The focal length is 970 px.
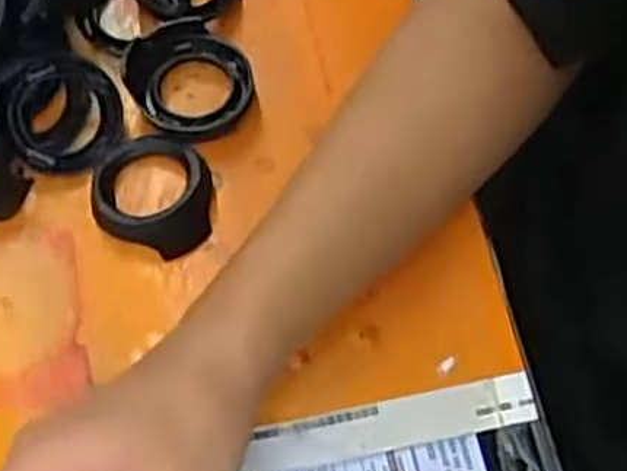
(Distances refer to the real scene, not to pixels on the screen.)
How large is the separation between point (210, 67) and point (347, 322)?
16.2cm

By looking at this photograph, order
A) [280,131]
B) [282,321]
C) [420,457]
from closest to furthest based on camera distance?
1. [282,321]
2. [420,457]
3. [280,131]

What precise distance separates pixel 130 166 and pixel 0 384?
125 mm

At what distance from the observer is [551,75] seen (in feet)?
1.58

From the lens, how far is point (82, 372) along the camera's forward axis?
481mm

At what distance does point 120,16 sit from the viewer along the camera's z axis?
54.9 cm

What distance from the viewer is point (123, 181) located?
0.51 m

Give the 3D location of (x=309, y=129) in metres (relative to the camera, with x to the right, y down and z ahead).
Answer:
(-0.002, -0.058, 0.522)

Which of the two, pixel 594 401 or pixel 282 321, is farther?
pixel 594 401

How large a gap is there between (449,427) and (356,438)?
45 millimetres

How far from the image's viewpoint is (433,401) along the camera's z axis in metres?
0.47

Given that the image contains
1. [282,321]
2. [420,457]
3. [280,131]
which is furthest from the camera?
[280,131]

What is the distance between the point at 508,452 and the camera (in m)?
0.47

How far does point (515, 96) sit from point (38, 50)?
0.25m

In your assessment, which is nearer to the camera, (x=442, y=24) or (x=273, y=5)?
(x=442, y=24)

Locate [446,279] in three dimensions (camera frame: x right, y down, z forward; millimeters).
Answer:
(68, 22, 492)

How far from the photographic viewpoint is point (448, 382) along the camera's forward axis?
47.7 cm

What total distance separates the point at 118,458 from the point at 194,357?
51 mm

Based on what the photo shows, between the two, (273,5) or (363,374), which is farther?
(273,5)

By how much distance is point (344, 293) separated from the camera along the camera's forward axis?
1.461ft

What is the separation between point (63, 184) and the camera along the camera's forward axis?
0.51 m

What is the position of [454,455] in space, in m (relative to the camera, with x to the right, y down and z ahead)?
(0.067, 0.104, 0.466)

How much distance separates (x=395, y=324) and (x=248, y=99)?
0.14 meters
